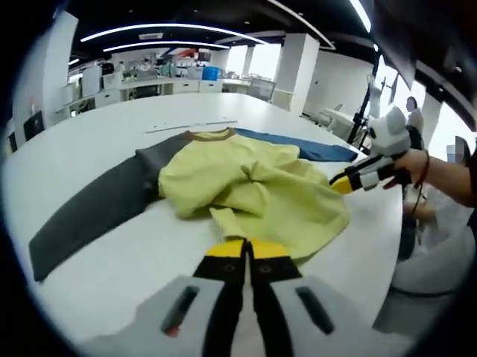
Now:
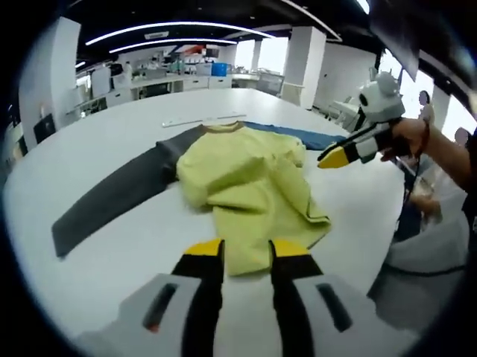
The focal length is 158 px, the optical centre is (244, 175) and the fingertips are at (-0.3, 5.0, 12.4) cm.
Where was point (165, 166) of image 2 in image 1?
[146, 177]
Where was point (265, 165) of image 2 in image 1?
[260, 177]
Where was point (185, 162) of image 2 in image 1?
[170, 173]
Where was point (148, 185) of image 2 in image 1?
[129, 198]
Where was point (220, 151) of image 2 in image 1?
[209, 161]
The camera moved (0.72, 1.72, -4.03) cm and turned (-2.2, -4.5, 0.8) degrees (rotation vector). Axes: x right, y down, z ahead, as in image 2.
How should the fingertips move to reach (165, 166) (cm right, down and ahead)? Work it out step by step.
In image 1: (146, 177)
Lens distortion: too large to triangulate
Depth by eye ≈ 25.8 cm
Right of the camera ≈ -14.2 cm
Down from the camera ≈ -1.7 cm
Offset = (right, down, depth) − fingertips = (-14.2, -1.7, 25.8) − (-0.3, 5.0, 12.4) = (-13.9, -6.7, 13.4) cm
Between the fingers? no
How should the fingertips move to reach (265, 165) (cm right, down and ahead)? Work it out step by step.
In image 1: (260, 177)
Lens distortion: small
With the camera's turn undone = (260, 177) rotated by (2.2, 4.5, -0.8) degrees = (273, 171)
Disparity in x = 273 − 265 = 8 px, too small to triangulate
Depth by eye ≈ 26.7 cm
Right of the camera = (x − centre x) × depth ÷ focal length = (265 − 244) × 26.7 ÷ 158 = 3.5 cm
Down from the camera = (y − centre y) × depth ÷ focal length = (165 − 175) × 26.7 ÷ 158 = -1.7 cm
Offset = (right, down, depth) − fingertips = (3.5, -1.7, 26.7) − (-0.3, 5.0, 12.4) = (3.8, -6.7, 14.3) cm
Between the fingers? no
